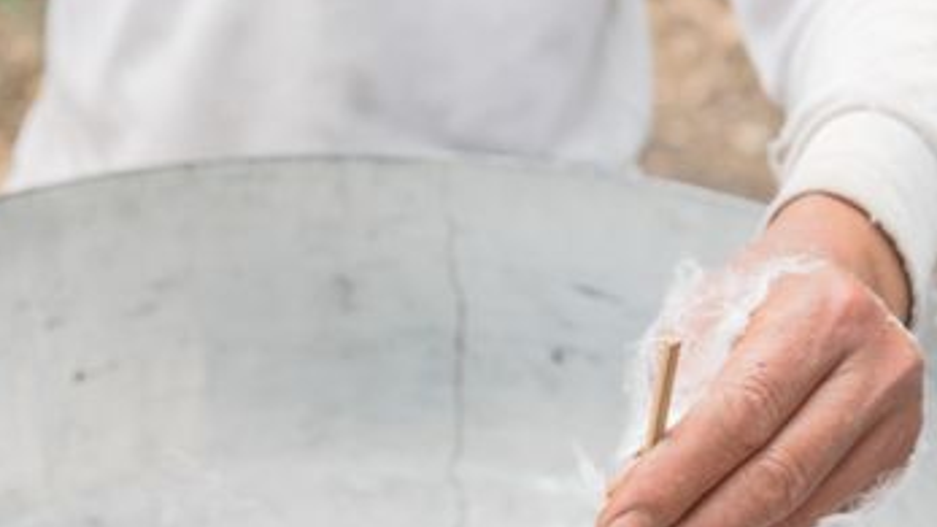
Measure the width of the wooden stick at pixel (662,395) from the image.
0.6 centimetres
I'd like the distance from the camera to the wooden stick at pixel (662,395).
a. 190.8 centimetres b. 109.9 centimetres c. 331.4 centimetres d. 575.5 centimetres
b. 109.9 centimetres
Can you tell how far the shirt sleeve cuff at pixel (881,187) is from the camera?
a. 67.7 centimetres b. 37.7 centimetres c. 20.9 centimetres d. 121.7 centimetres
d. 121.7 centimetres
